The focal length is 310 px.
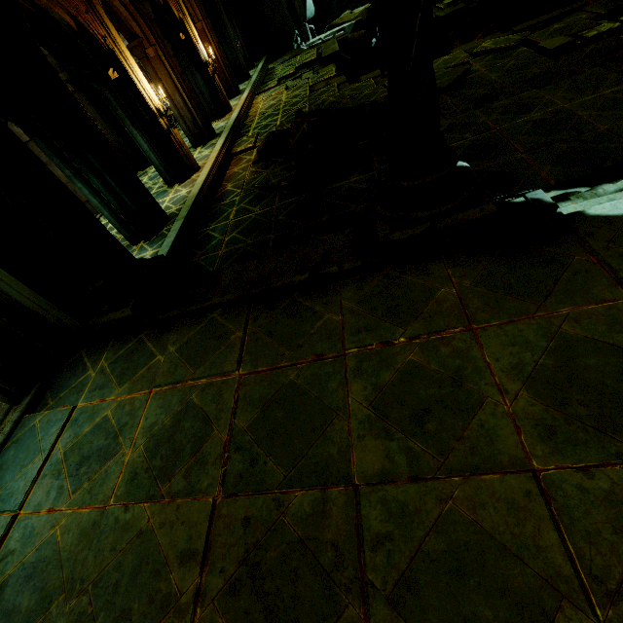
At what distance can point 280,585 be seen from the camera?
6.38 feet

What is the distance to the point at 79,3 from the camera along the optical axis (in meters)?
6.77

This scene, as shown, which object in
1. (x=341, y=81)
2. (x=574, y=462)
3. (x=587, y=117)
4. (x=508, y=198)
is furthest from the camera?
(x=341, y=81)

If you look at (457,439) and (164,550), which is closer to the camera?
(457,439)

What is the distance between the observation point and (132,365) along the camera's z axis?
386cm

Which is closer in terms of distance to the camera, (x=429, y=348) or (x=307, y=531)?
(x=307, y=531)

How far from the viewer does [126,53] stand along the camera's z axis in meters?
7.68

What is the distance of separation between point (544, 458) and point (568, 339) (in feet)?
3.03

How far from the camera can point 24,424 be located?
12.4 ft

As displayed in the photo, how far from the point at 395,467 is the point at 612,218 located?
291 cm

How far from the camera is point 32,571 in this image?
2572 millimetres

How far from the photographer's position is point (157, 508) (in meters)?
2.51

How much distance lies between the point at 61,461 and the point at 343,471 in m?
3.02

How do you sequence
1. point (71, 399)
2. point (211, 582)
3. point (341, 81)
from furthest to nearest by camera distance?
point (341, 81) → point (71, 399) → point (211, 582)

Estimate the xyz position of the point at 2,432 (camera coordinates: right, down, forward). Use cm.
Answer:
(-374, 147, 377)

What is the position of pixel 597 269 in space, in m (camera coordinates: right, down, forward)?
(2.35, -0.35, 2.56)

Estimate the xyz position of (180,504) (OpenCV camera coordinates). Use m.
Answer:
(-1.04, 1.53, 2.47)

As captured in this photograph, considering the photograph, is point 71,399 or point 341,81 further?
point 341,81

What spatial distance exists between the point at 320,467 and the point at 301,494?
0.22 metres

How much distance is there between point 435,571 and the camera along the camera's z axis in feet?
5.63

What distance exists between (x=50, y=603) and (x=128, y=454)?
1.08 meters

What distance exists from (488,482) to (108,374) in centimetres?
416

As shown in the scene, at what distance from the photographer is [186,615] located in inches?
78.2
